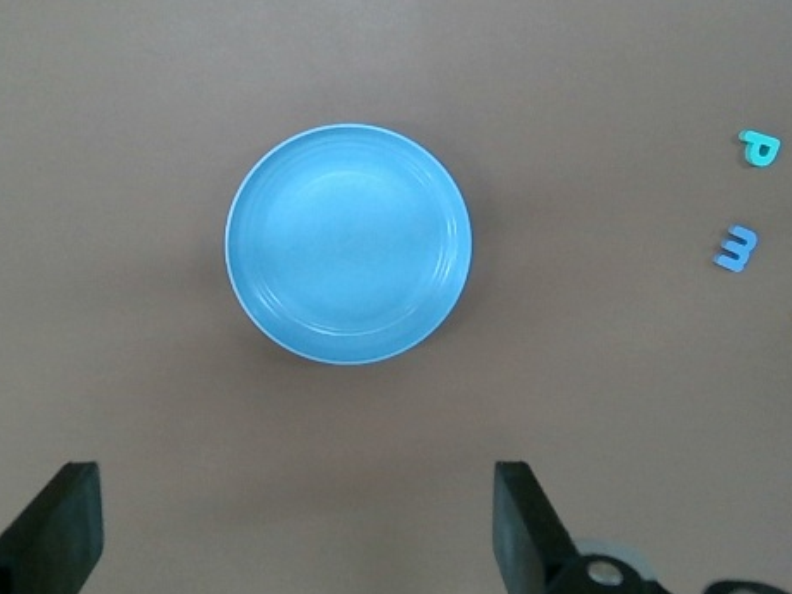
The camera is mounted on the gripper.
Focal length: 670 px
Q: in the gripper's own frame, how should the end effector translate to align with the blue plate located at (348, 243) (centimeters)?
Right 1.6 cm / up 1.2 cm.
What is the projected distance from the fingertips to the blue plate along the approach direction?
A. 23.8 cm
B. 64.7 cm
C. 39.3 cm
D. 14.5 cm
C
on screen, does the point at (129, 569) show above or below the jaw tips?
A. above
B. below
B
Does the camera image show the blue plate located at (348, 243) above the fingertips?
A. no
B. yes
B
